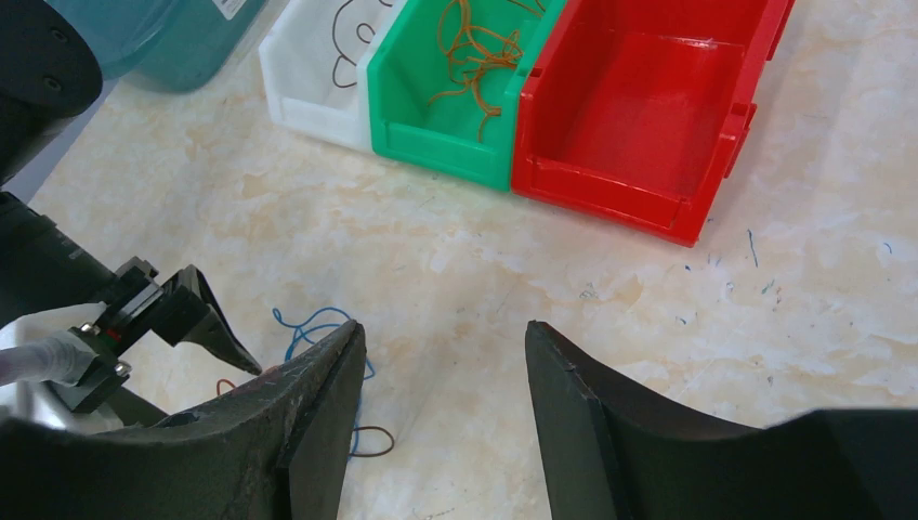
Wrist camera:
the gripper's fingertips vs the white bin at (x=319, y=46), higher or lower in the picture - Lower
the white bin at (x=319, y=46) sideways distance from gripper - Left 12 cm
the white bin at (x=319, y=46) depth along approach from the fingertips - 34 cm
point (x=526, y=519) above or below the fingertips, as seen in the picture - Below
